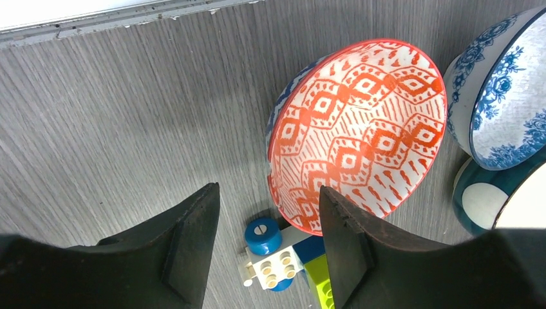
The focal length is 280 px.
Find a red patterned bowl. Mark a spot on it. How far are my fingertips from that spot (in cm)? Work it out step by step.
Where the fingertips would meet: pixel (268, 189), depth ~ 14.9 cm
Red patterned bowl: pixel (357, 135), depth ~ 19.4 cm
Forward = object depth - fingertip depth = 19.4 - 14.9 = 4.5 cm
Right of the fingertips ~ 6.2 cm
Down from the fingertips ~ -3.2 cm
Straight-line distance = sqrt(forward**2 + right**2 + down**2) = sqrt(4.5**2 + 6.2**2 + (-3.2)**2) = 8.3 cm
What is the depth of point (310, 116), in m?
0.186
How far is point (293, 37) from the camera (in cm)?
17.1
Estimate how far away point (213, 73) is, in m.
0.163
